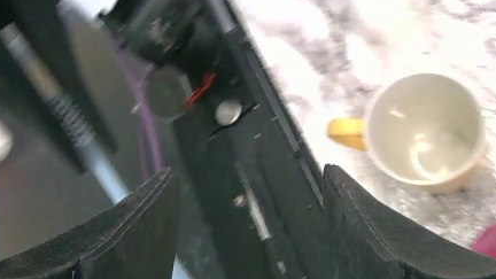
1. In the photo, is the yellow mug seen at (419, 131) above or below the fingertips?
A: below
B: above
B
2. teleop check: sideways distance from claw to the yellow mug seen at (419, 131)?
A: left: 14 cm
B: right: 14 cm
B
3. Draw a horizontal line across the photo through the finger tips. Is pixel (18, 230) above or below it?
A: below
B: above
A
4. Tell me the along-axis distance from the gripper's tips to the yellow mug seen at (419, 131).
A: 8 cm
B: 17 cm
B
